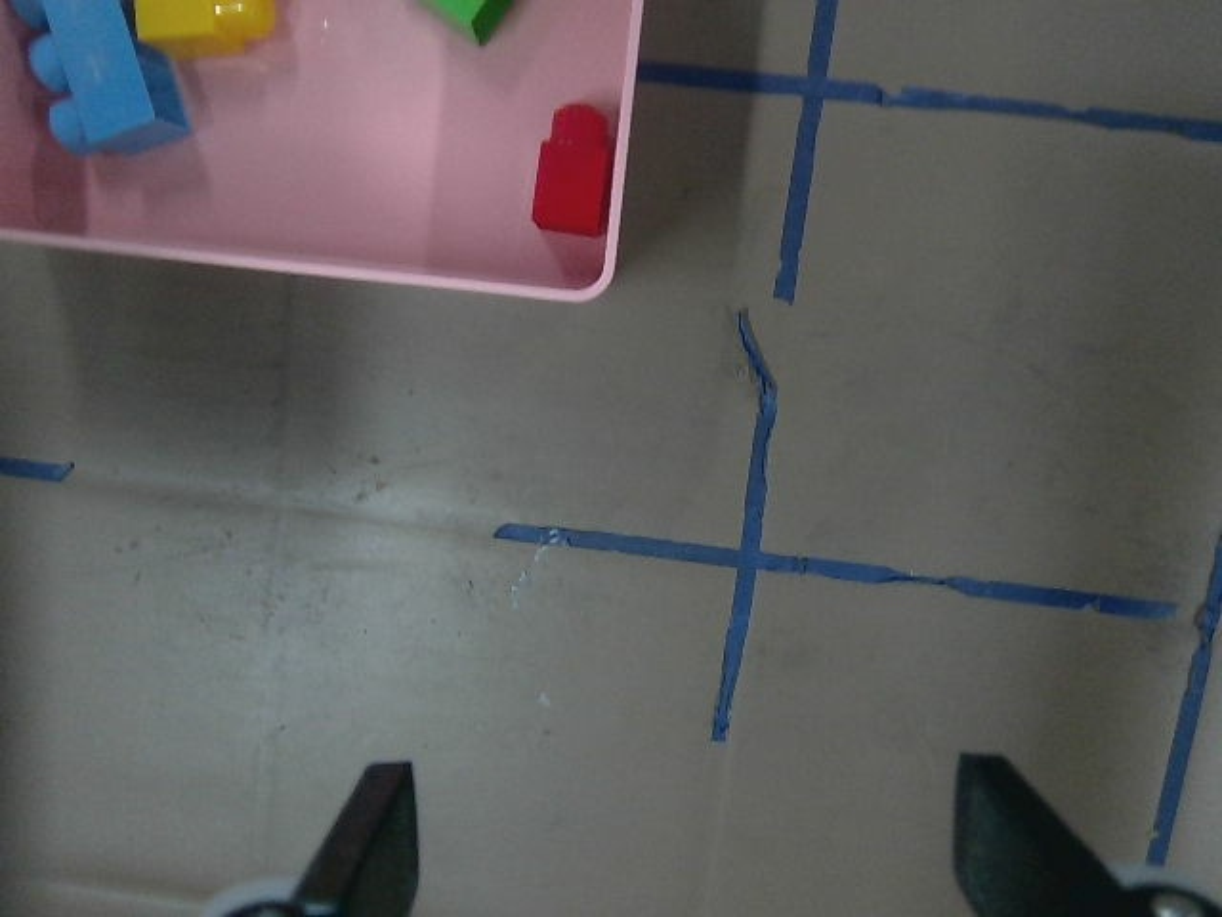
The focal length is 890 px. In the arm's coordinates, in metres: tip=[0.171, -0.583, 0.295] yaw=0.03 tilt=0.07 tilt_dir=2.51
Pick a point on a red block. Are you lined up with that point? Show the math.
Red block: pixel (575, 161)
Spot straight below the gripper: (672, 528)
Offset right in the picture ≈ -0.042 m
Offset up in the picture ≈ 0.177 m
Picture right, in the arm's axes = (cos(yaw), sin(yaw)) = (cos(0.03), sin(0.03)) = (1.000, 0.030)
Picture up, in the arm's axes = (-sin(yaw), cos(yaw)) = (-0.030, 1.000)
Move = offset right × picture right + offset up × picture up = -0.042 × (1.000, 0.030) + 0.177 × (-0.030, 1.000) = (-0.047, 0.176) m
Target = tip + move = (0.171, -0.583) + (-0.047, 0.176) = (0.124, -0.407) m
Distance to move = √((-0.047)² + 0.176²) = 0.182 m
Lined up (within 0.02 m)? 0.182 ≥ 0.02, so no
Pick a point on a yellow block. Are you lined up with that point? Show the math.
Yellow block: pixel (188, 29)
Spot straight below the gripper: (672, 528)
Offset right in the picture ≈ -0.219 m
Offset up in the picture ≈ 0.243 m
Picture right, in the arm's axes = (cos(yaw), sin(yaw)) = (cos(0.03), sin(0.03)) = (1.000, 0.030)
Picture up, in the arm's axes = (-sin(yaw), cos(yaw)) = (-0.030, 1.000)
Move = offset right × picture right + offset up × picture up = -0.219 × (1.000, 0.030) + 0.243 × (-0.030, 1.000) = (-0.226, 0.236) m
Target = tip + move = (0.171, -0.583) + (-0.226, 0.236) = (-0.055, -0.347) m
Distance to move = √((-0.226)² + 0.236²) = 0.327 m
Lined up (within 0.02 m)? 0.327 ≥ 0.02, so no
